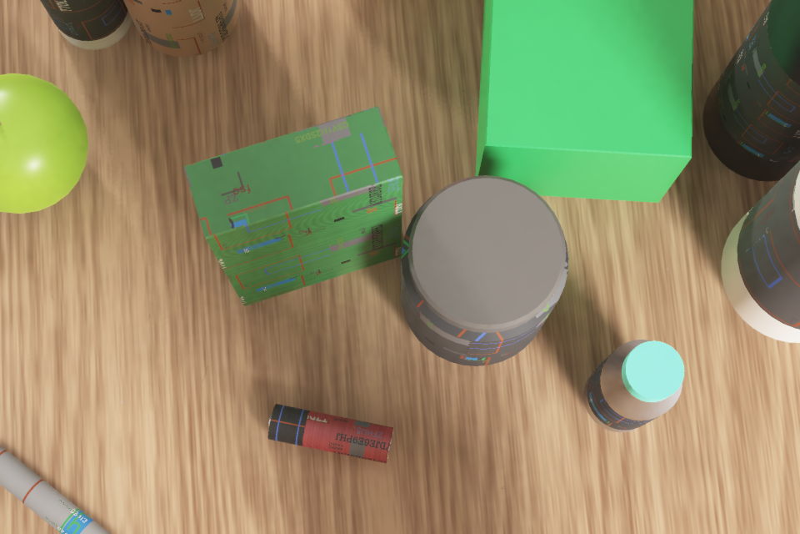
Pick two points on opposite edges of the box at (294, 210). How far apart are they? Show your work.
True size ≈ 9.8 cm
Edges: (206, 238), (402, 177)
Apparent size = √((402 - 206)² + (238 - 177)²) = 205 px
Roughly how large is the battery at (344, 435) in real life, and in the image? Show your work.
True size ≈ 7.1 cm
Edges: (269, 421), (390, 445)
Apparent size = √((390 - 269)² + (445 - 421)²) = 123 px
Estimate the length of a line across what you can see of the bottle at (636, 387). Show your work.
True size ≈ 4.1 cm
Edges: (607, 358), (662, 413)
Apparent size = √((662 - 607)² + (413 - 358)²) = 78 px
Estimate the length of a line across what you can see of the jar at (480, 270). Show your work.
True size ≈ 8.7 cm
Edges: (401, 268), (566, 273)
Apparent size = √((566 - 401)² + (273 - 268)²) = 165 px
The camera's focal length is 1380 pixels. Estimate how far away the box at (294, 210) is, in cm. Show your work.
Distance from the camera = focal length · true size / apparent size = 1380 · 9.8 / 205 = 66.0 cm
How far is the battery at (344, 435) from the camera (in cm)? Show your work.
Distance from the camera = focal length · true size / apparent size = 1380 · 7.1 / 123 = 79.7 cm
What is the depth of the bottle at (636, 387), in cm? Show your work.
Distance from the camera = focal length · true size / apparent size = 1380 · 4.1 / 78 = 72.5 cm
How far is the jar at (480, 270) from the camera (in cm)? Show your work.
Distance from the camera = focal length · true size / apparent size = 1380 · 8.7 / 165 = 72.8 cm
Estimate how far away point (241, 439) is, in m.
0.809
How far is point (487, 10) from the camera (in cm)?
80.7
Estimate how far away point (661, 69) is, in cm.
75.6
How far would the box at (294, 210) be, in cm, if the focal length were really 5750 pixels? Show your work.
Distance from the camera = focal length · true size / apparent size = 5750 · 9.8 / 205 = 274.9 cm
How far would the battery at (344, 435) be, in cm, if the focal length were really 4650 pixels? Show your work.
Distance from the camera = focal length · true size / apparent size = 4650 · 7.1 / 123 = 268.4 cm
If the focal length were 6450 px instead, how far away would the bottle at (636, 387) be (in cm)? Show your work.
Distance from the camera = focal length · true size / apparent size = 6450 · 4.1 / 78 = 339.0 cm
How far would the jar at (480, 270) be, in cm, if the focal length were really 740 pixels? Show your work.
Distance from the camera = focal length · true size / apparent size = 740 · 8.7 / 165 = 39.0 cm
